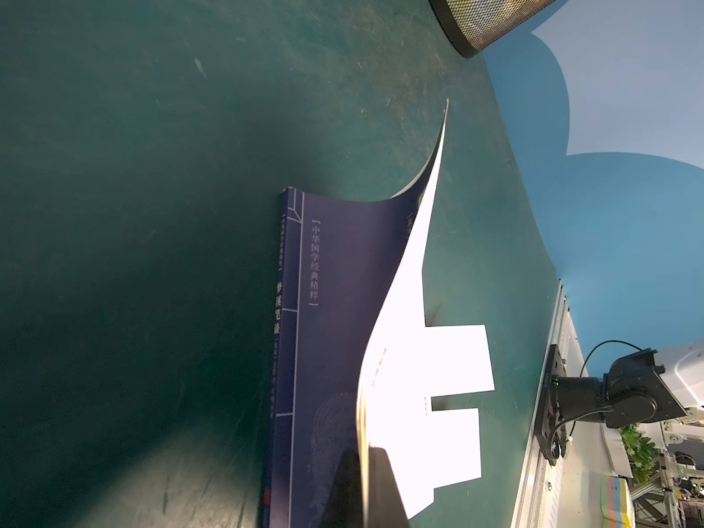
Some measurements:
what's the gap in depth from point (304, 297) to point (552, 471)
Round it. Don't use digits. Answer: Twenty-three centimetres
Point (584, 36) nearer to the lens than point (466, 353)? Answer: No
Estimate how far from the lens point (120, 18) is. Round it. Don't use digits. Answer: Fourteen centimetres
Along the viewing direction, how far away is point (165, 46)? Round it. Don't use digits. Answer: Fifteen centimetres
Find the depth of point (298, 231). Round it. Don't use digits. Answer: Seventeen centimetres
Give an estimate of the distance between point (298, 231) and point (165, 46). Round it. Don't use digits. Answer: Ten centimetres
